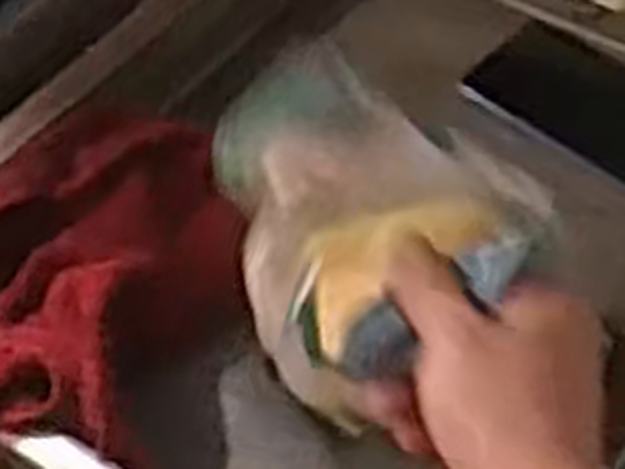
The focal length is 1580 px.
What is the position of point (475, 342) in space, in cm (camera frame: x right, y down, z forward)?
(5.3, 3.5, 51.7)

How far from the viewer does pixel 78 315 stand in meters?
0.712

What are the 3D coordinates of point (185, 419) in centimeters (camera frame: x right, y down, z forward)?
(-6.1, 8.9, 76.1)

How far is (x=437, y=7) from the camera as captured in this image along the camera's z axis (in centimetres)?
93.9

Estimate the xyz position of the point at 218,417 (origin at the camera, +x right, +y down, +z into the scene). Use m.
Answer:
(-0.045, 0.087, 0.760)

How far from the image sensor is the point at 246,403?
762mm

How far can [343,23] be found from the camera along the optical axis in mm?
940

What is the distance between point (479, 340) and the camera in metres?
0.517

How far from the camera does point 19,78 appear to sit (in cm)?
85.2

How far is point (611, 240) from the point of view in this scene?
0.764 metres

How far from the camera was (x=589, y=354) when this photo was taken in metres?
0.531

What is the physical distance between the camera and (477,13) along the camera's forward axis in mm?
931
